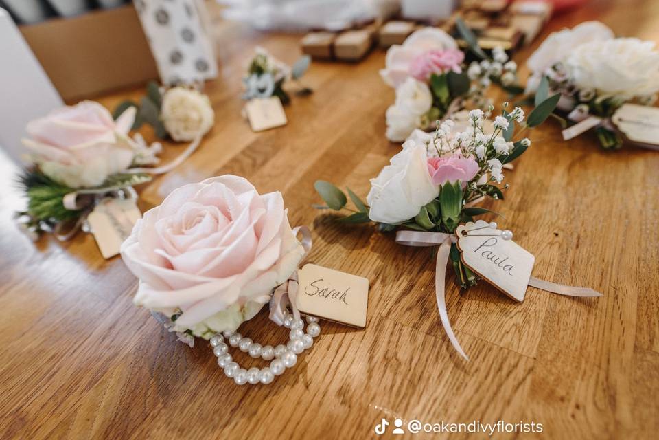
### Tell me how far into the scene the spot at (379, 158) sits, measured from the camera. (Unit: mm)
362 millimeters

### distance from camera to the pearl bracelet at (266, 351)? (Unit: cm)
23 centimeters

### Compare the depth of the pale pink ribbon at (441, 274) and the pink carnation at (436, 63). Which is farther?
the pink carnation

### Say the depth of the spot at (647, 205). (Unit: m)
0.29 meters

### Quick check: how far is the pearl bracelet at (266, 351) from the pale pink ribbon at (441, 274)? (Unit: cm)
11 centimeters

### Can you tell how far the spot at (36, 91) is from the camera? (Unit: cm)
40 centimeters

